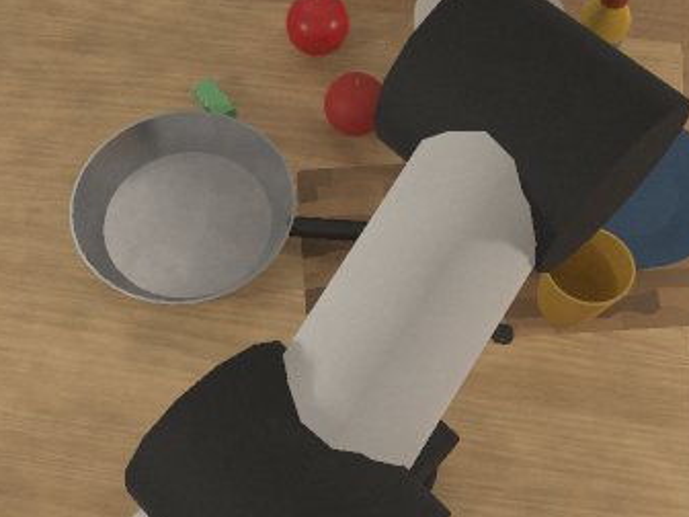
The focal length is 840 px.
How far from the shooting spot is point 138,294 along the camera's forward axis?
84.0 centimetres

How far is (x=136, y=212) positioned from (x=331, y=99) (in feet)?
0.817

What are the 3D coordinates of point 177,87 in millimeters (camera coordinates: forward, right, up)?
(1012, -202, 205)

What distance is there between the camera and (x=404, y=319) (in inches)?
14.09

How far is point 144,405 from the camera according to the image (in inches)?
32.33

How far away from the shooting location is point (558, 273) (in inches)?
35.30

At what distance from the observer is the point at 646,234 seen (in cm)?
92.9

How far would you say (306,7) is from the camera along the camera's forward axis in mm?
985

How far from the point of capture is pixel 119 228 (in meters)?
0.912

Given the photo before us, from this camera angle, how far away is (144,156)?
0.949 metres

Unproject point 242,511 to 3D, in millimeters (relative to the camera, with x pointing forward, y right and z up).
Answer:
(328, -41, -102)

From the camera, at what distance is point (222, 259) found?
2.946ft

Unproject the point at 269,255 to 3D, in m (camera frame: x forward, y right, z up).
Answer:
(0.871, -0.078, 0.002)
